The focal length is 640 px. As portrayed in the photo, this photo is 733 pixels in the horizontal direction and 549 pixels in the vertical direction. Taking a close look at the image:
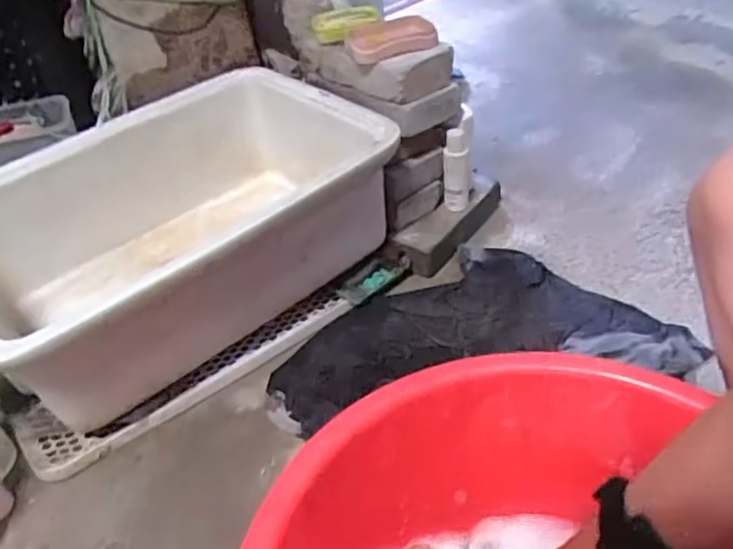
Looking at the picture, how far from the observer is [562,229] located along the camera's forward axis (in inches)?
41.14

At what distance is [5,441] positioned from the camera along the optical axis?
0.76 m

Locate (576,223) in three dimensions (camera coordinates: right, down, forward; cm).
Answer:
(34.5, -8.3, 104.9)

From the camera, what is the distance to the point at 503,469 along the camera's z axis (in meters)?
0.49

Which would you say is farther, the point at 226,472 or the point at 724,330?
the point at 226,472

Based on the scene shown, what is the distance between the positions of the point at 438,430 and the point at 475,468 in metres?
0.06

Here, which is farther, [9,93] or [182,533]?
[9,93]

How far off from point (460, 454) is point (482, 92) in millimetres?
1091

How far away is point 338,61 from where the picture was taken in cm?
96.0

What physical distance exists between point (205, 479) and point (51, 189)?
0.50 metres

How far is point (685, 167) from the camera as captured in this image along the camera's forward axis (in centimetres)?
114.4

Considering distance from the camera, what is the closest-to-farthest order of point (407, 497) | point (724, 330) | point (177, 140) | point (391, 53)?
point (724, 330), point (407, 497), point (391, 53), point (177, 140)

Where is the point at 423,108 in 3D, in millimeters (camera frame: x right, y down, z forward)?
(82, -240, 937)

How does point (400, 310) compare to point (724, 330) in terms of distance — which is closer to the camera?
point (724, 330)

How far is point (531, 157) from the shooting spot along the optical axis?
1227 millimetres

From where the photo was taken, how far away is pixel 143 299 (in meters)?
0.69

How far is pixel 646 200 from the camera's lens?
1079mm

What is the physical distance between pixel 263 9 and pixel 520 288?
1.976 feet

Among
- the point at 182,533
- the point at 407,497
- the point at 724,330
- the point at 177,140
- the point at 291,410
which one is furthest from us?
the point at 177,140

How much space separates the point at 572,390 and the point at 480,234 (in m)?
0.62

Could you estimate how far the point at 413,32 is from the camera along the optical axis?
932 millimetres

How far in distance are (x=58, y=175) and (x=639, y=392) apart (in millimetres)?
844

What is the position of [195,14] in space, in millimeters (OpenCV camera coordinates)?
(-267, -404, 1013)
